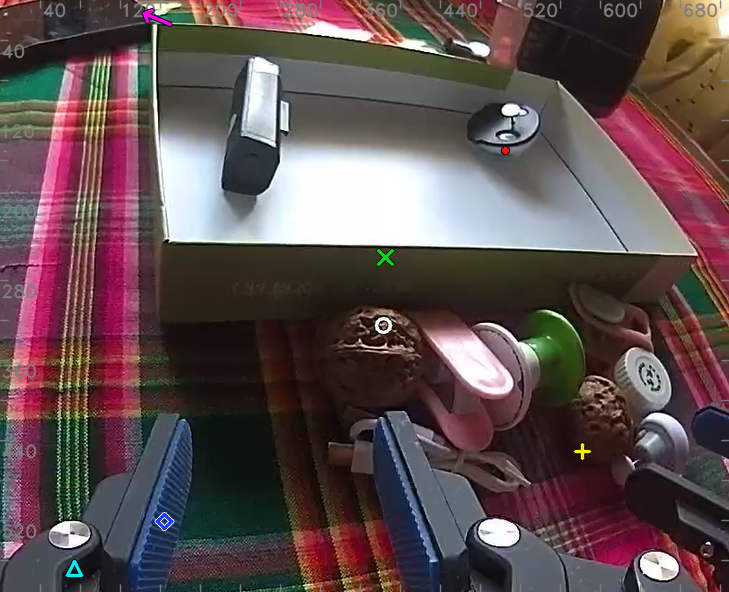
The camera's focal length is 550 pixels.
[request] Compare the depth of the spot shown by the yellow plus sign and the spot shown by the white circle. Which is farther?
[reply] spot shown by the yellow plus sign
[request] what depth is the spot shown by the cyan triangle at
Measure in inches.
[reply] 2.6
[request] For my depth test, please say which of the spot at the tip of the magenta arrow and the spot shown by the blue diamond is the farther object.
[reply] spot at the tip of the magenta arrow
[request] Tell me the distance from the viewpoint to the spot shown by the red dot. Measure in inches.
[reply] 10.8
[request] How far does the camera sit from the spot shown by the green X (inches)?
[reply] 6.4
